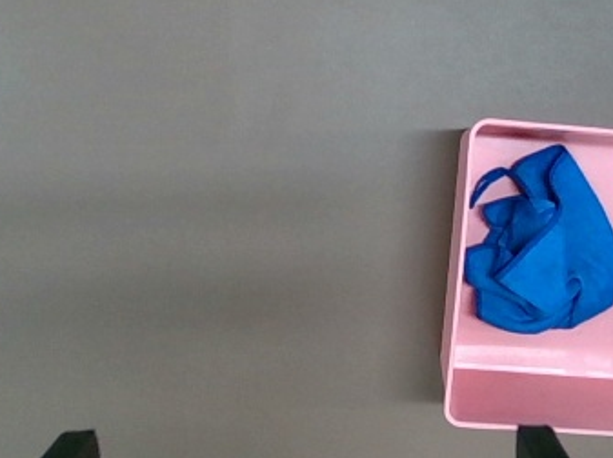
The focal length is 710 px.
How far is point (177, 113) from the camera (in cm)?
62.1
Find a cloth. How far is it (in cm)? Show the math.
Position in the image: (542, 271)
Edge pixels: (503, 167), (567, 328)
Apparent size = √((567 − 503)² + (328 − 167)²) = 173 px
Physical size ≈ 15.1 cm
Depth = focal length × physical size / apparent size = 710 × 15.1 / 173 = 62.0 cm
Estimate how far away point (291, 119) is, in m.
0.622
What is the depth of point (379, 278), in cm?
64.0
